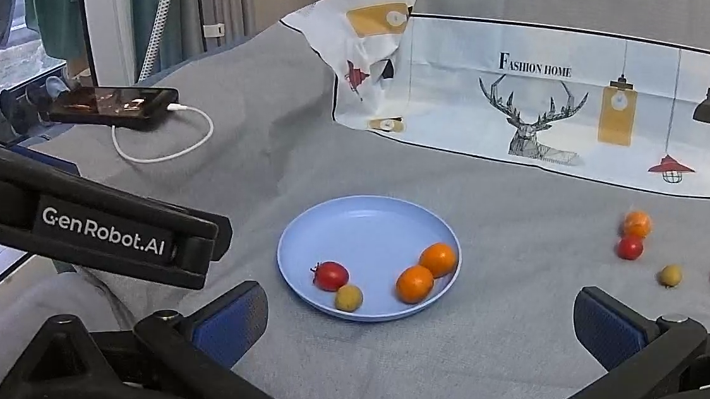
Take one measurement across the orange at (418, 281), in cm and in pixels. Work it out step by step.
Real size ≈ 3.9 cm
Edge pixels: (397, 293), (432, 275)
Size in pixels = √((432 − 397)² + (293 − 275)²) = 39 px
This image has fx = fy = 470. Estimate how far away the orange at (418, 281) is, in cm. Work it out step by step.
Distance from the camera = focal length × real size / size in pixels = 470 × 3.9 / 39 = 47.0 cm
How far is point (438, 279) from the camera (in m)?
0.487
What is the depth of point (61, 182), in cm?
10.2
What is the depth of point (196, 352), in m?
0.073
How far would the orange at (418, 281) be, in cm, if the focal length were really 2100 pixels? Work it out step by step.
Distance from the camera = focal length × real size / size in pixels = 2100 × 3.9 / 39 = 210.0 cm
